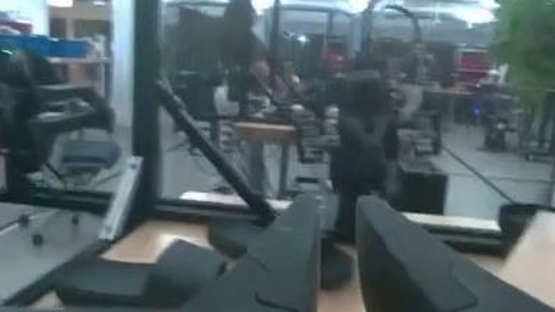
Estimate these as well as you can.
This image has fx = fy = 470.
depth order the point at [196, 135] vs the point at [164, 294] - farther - The point at [196, 135].
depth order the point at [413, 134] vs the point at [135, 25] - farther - The point at [135, 25].
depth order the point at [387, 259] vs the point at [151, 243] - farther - The point at [151, 243].
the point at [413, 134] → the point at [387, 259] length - 54.7 cm.
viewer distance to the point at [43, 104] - 87.2 cm.
